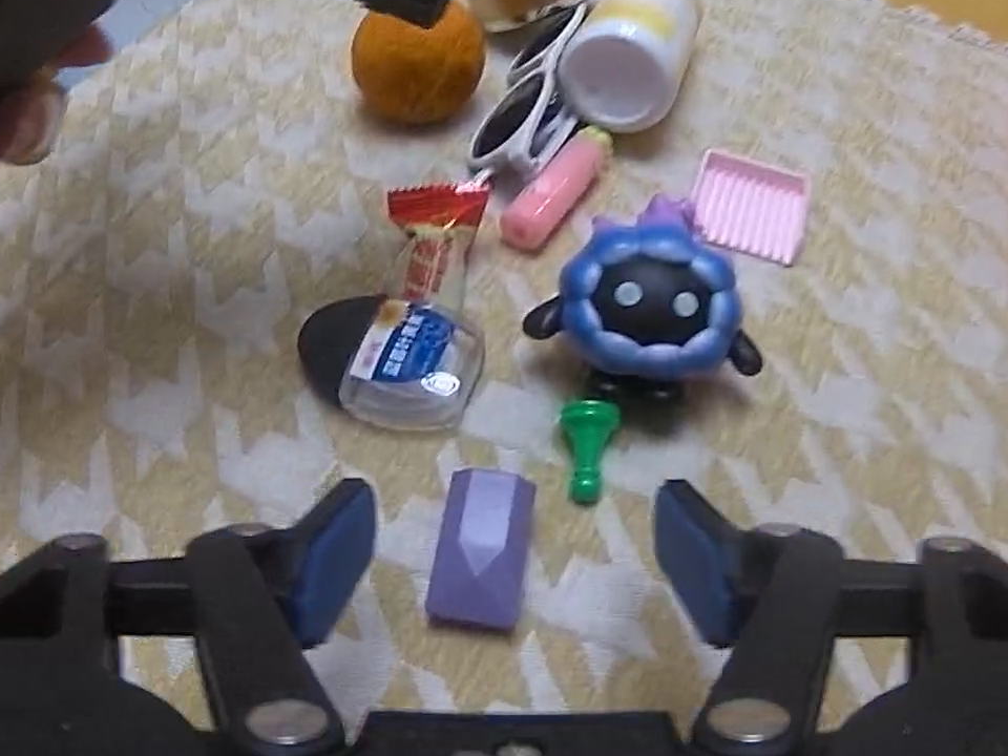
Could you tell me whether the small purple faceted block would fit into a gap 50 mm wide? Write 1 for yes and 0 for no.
1
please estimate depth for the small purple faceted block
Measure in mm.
172 mm
